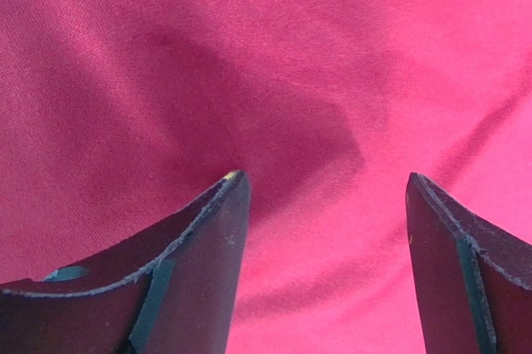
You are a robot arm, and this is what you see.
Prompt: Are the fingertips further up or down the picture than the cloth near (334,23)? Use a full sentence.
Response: The fingertips are further down in the picture.

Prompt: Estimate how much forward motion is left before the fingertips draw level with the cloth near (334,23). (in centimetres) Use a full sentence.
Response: The remaining forward travel before the fingers are even with the cloth near (334,23) is 4.0 cm.

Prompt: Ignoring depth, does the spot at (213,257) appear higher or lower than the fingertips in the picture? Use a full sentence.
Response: In the picture, the spot at (213,257) appears lower than the fingertips.

